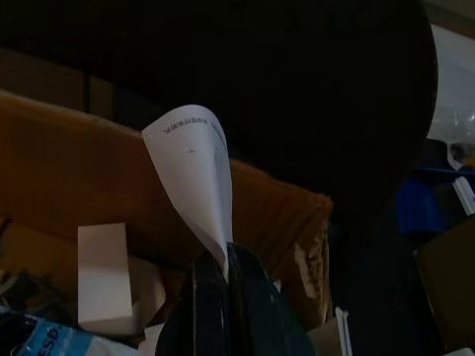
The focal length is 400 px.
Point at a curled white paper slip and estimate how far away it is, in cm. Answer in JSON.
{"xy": [197, 168], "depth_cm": 9.8}
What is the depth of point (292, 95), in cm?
29.9
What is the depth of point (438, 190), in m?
1.15
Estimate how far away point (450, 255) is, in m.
0.88
